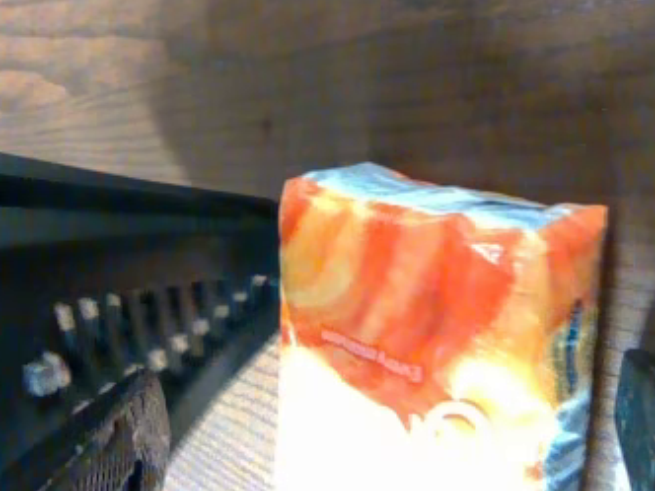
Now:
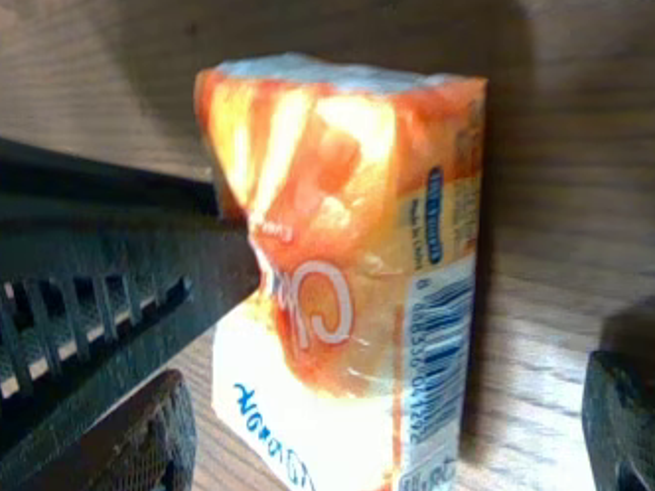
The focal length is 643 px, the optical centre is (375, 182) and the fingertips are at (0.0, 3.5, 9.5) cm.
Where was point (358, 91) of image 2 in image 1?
[502, 229]
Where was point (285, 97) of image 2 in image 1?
[410, 227]
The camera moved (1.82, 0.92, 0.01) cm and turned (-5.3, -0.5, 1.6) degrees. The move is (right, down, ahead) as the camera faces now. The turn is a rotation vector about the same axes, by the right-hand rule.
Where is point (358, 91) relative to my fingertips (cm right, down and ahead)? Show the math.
Match in image 1: (502, 229)
Lens distortion: small
With the camera's turn undone = (502, 229) rotated by (5.3, 0.5, -1.6) degrees = (508, 166)
Shift in x = 508 − 358 = 150 px
Pixels from centre = 508 − 375 = 133 px
Depth = (focal length × move right − pixels from centre × move ahead) ÷ shift = (643 × 1.82 − 133 × 0.01) ÷ 150 = (1170.26 − 1.33) ÷ 150 = 1168.93 ÷ 150 = 7.8 cm
Right of the camera = (x − centre x) × depth ÷ focal length = (358 − 375) × 7.8 ÷ 643 = -0.2 cm
Down from the camera = (y − centre y) × depth ÷ focal length = (91 − 182) × 7.8 ÷ 643 = -1.1 cm
From the fingertips = (right, down, depth) − fingertips = (-0.2, -1.1, 7.8) − (0.0, 3.5, 9.5) = (-0.2, -4.6, -1.7) cm
Would closing now pinch that exact spot? no
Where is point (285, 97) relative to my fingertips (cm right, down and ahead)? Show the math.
Match in image 1: (410, 227)
Lens distortion: small
With the camera's turn undone = (410, 227) rotated by (5.3, 0.5, -1.6) degrees = (416, 166)
Shift in x = 416 − 285 = 131 px
Pixels from centre = 416 − 375 = 41 px
Depth = (focal length × move right − pixels from centre × move ahead) ÷ shift = (643 × 1.82 − 41 × 0.01) ÷ 131 = (1170.26 − 0.41) ÷ 131 = 1169.85 ÷ 131 = 8.9 cm
Right of the camera = (x − centre x) × depth ÷ focal length = (285 − 375) × 8.9 ÷ 643 = -1.2 cm
Down from the camera = (y − centre y) × depth ÷ focal length = (97 − 182) × 8.9 ÷ 643 = -1.2 cm
From the fingertips = (right, down, depth) − fingertips = (-1.2, -1.2, 8.9) − (0.0, 3.5, 9.5) = (-1.2, -4.7, -0.6) cm
Would closing now pinch that exact spot? no
